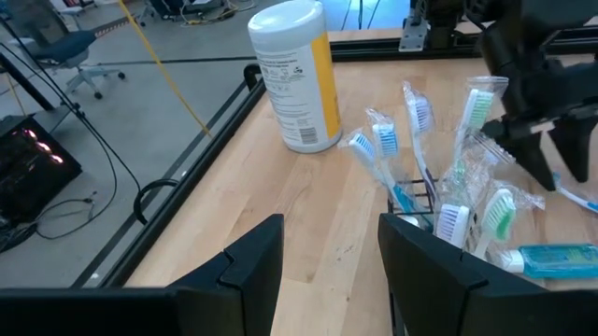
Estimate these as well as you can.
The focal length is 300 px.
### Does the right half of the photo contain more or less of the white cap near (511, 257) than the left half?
More

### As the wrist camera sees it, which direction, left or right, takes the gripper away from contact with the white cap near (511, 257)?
Left

